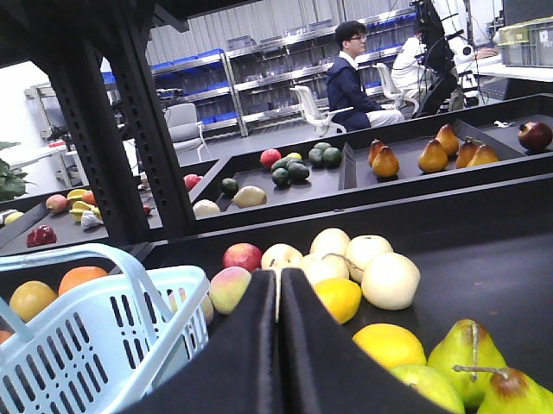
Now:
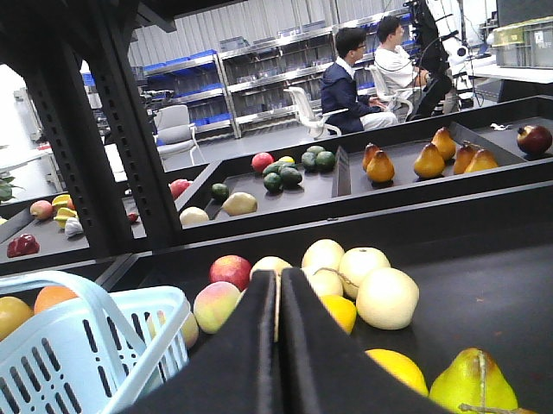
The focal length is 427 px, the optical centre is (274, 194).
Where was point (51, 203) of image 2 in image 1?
[66, 197]
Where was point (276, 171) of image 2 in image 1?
[284, 166]
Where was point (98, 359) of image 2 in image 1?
[123, 333]
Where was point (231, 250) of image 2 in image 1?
[243, 238]
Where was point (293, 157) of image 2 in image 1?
[300, 153]
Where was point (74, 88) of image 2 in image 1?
[95, 85]
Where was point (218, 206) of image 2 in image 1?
[228, 200]
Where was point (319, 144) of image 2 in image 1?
[325, 141]
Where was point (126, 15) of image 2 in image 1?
[144, 16]
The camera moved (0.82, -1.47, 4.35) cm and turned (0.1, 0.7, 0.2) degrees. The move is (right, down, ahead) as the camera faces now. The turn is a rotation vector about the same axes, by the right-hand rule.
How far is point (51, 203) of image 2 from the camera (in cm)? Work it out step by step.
Match in image 1: (66, 197)
Lens distortion: small
Without the rotation = (66, 197) rotated by (-0.1, -0.7, -0.2) degrees = (60, 199)
Shift in x = 60 − 51 = 9 px, too small to triangulate
Depth by eye ≈ 173.3 cm
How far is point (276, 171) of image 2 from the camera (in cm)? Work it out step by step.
Match in image 1: (284, 166)
Lens distortion: small
Without the rotation = (284, 166) rotated by (-0.1, -0.7, -0.2) degrees = (279, 167)
Shift in y = 167 − 171 = -4 px, too small to triangulate
Depth by eye ≈ 142.9 cm
